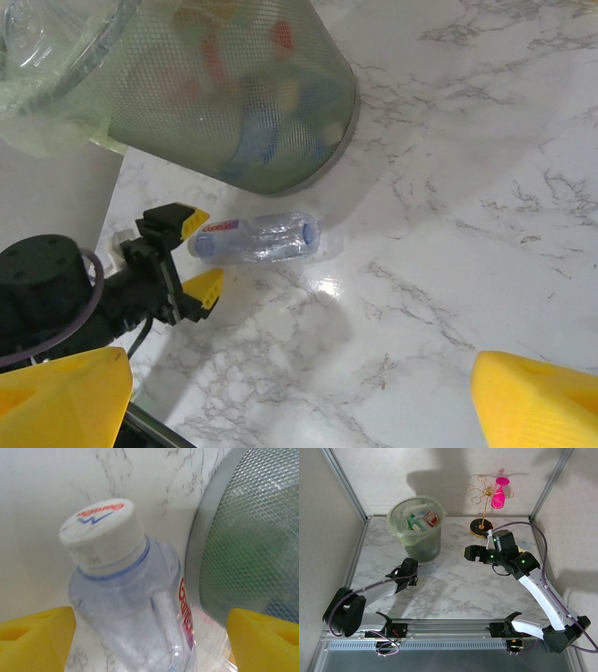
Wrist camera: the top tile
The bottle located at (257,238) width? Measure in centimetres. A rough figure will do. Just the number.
5

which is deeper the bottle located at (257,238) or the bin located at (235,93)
bottle

